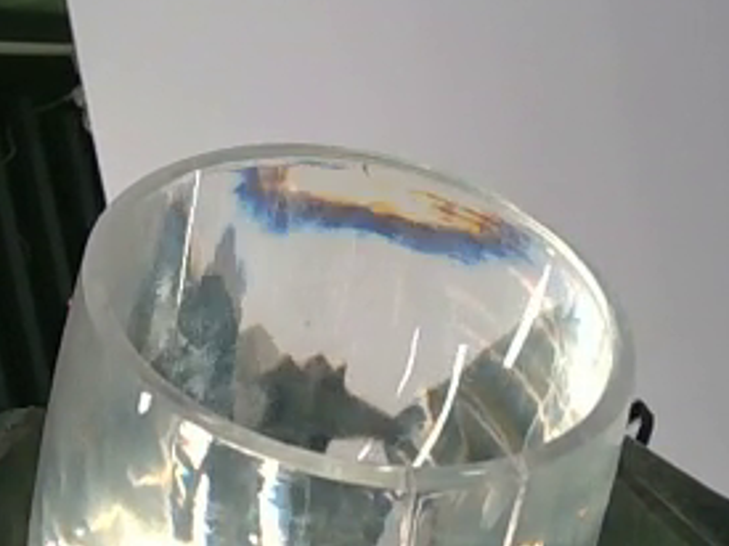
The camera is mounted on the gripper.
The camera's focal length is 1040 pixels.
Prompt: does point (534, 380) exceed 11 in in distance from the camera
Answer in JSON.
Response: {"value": false}

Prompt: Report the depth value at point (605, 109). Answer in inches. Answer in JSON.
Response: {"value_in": 28.7}

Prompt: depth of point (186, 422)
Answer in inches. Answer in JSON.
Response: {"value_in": 3.8}

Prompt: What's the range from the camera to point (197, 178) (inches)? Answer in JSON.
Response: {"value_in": 5.4}

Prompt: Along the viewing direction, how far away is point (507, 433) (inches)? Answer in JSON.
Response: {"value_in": 5.5}

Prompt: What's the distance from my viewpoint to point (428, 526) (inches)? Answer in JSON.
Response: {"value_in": 3.9}

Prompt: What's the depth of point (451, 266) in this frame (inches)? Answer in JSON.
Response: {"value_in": 5.8}

